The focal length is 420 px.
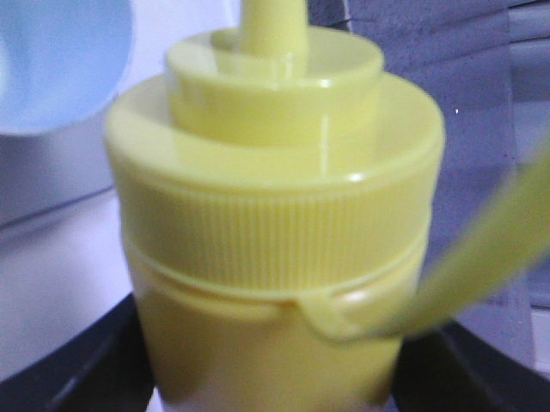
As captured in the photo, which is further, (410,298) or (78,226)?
(78,226)

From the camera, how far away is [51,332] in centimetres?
23.5

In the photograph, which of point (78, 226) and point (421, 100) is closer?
point (421, 100)

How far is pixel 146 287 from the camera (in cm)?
7.5

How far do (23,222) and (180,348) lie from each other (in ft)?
0.50

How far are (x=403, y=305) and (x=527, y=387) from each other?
22mm

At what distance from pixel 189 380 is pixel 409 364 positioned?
0.05m

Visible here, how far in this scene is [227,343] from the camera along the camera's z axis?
7.1 cm

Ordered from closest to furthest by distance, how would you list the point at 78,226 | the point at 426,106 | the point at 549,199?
the point at 549,199 < the point at 426,106 < the point at 78,226

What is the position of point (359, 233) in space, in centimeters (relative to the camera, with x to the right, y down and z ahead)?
(1.3, 0.6, 6.4)

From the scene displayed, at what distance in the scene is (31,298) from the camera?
0.23m

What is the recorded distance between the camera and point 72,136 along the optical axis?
0.21m

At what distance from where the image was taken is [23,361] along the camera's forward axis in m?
0.22

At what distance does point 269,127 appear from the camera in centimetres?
6.3

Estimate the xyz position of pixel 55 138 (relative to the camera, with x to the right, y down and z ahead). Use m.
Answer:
(-0.103, -0.027, 0.203)

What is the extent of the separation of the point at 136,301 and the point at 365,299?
46 mm

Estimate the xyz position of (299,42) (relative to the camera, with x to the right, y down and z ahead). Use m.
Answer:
(0.005, -0.026, 0.071)

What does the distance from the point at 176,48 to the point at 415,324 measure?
0.07 metres

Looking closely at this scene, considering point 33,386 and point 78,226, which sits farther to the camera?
point 78,226

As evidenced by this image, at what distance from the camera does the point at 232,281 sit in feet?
0.21

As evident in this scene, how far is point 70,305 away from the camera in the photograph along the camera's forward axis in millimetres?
245

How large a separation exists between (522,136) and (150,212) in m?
0.92

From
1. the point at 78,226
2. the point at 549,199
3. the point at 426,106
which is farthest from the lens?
the point at 78,226
